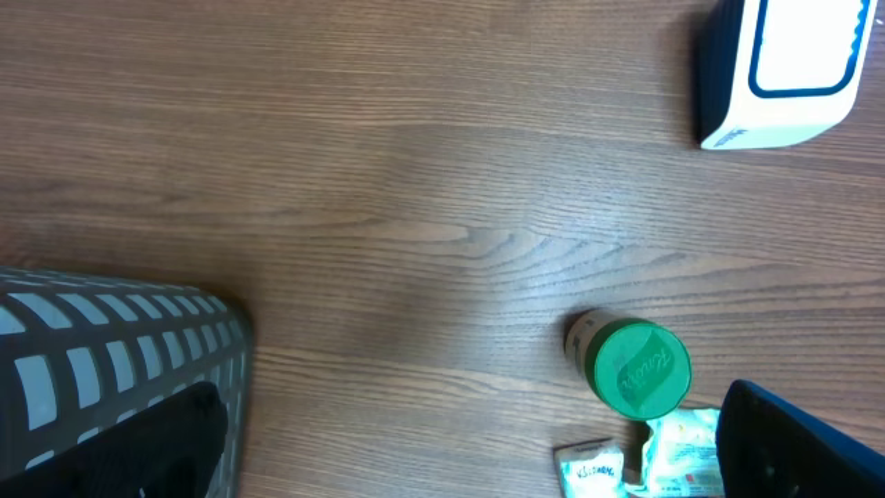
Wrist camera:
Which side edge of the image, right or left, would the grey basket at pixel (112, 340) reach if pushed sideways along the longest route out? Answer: right
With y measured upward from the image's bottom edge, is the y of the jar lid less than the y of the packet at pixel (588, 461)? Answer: no
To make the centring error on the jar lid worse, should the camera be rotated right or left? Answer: left
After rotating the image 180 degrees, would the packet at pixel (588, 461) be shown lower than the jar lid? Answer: no
